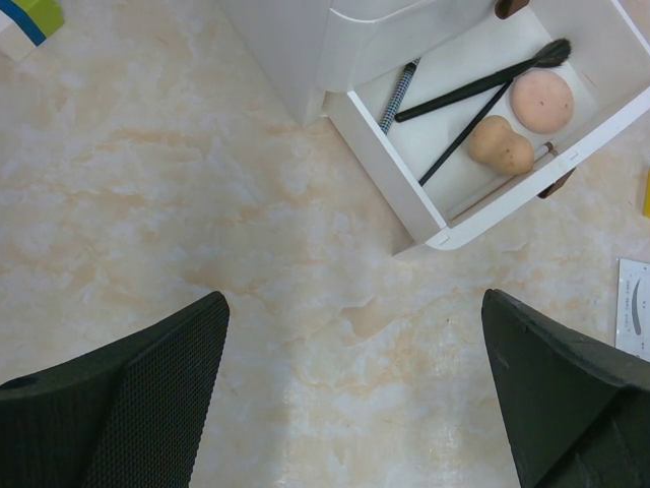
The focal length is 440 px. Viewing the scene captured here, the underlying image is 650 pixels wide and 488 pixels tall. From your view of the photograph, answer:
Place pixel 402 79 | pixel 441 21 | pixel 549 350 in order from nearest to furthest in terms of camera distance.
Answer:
pixel 549 350
pixel 441 21
pixel 402 79

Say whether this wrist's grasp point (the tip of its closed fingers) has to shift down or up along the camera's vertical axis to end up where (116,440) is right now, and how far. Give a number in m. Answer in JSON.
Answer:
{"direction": "down", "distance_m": 0.017}

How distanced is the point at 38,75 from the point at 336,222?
25.2 cm

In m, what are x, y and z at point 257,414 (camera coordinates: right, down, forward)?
(-0.050, 0.126, 0.329)

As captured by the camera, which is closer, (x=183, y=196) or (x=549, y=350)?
(x=549, y=350)

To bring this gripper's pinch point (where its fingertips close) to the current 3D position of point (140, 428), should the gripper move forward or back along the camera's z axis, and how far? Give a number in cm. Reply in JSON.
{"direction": "back", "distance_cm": 5.7}

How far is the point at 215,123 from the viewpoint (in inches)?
14.01

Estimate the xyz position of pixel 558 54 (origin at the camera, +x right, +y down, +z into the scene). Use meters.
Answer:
(0.207, -0.168, 0.374)

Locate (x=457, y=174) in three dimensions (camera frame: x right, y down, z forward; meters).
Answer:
(0.114, -0.060, 0.369)

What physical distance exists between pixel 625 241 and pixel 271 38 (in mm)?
357

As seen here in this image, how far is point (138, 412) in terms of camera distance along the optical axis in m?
0.091

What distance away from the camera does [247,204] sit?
1.148ft

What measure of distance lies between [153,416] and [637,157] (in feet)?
1.560

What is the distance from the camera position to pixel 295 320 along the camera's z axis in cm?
34.2

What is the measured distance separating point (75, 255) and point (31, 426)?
0.989 ft

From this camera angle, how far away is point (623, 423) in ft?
0.222

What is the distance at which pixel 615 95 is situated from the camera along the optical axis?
37.4cm

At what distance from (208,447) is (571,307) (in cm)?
32.0

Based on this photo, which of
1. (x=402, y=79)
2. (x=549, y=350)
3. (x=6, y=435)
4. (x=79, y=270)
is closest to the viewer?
(x=6, y=435)

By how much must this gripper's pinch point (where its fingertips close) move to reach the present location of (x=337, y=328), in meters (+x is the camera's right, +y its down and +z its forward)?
(0.000, 0.047, 0.196)

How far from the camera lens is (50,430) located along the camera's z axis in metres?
0.066

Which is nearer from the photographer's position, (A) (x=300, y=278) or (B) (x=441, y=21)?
(B) (x=441, y=21)

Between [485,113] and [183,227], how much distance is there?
0.271 metres

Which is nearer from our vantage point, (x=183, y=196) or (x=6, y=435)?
(x=6, y=435)

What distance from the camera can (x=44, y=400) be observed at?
0.213 feet

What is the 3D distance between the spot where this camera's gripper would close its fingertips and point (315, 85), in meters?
0.189

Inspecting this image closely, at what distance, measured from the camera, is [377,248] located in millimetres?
358
